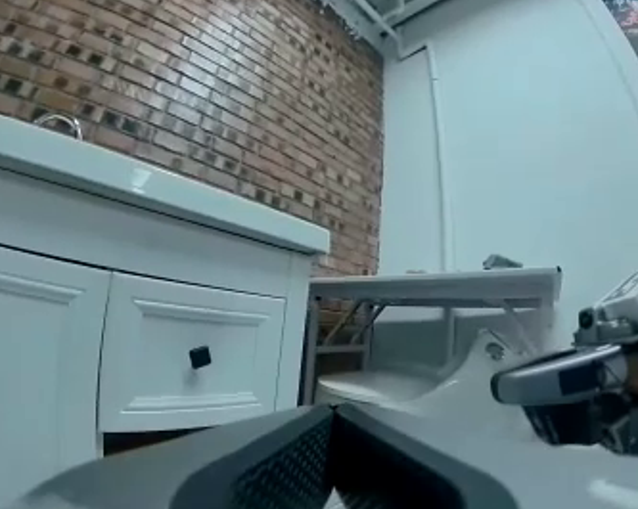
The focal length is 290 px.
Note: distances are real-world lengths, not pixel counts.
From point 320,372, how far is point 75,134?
3.712 feet

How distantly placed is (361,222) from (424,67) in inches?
40.94

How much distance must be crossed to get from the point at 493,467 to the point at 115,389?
43.6 centimetres

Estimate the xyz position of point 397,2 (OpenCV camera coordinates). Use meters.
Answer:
(0.508, -1.631, 1.487)

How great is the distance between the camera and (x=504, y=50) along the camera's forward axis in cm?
114.7

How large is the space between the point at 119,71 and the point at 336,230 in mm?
1017

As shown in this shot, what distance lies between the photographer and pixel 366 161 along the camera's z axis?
146.9 cm

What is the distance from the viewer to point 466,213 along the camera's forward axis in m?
1.177

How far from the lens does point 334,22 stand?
1.430m

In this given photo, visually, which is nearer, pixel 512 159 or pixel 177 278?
pixel 177 278

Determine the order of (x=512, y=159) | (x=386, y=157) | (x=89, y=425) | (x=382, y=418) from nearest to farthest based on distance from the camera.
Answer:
(x=382, y=418), (x=89, y=425), (x=512, y=159), (x=386, y=157)

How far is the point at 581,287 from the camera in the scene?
0.817m

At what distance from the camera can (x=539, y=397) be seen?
174 millimetres

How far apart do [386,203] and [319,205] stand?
45.1cm

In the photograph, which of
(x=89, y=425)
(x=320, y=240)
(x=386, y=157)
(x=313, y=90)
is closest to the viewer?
(x=89, y=425)

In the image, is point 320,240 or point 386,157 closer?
point 320,240

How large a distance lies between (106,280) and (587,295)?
1315 mm

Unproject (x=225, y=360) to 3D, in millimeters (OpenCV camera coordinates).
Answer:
(-150, 171, 436)

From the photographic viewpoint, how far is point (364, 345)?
121.5 centimetres

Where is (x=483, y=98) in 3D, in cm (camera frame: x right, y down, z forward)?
(80.2, -76.2, 119.9)

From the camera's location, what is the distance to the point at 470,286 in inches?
24.69

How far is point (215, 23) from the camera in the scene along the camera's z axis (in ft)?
3.066
